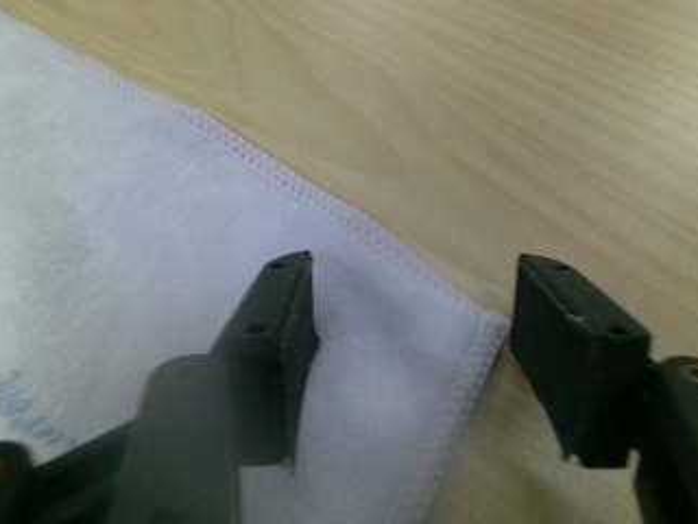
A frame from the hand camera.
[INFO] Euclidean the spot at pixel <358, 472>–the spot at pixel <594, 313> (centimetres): 5
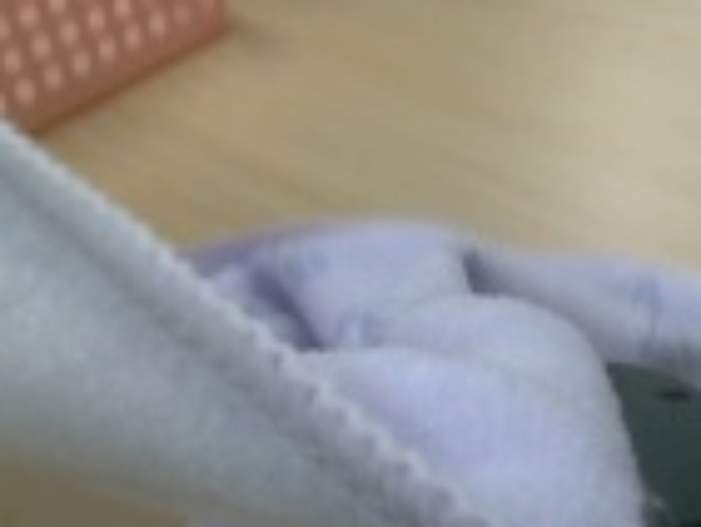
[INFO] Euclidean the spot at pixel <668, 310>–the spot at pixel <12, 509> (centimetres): 21
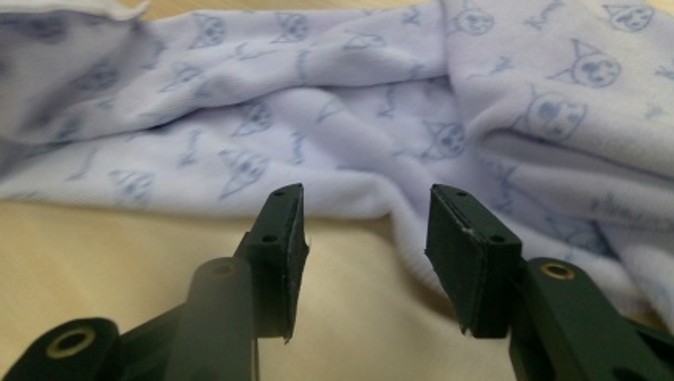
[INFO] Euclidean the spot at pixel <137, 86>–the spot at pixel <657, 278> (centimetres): 26
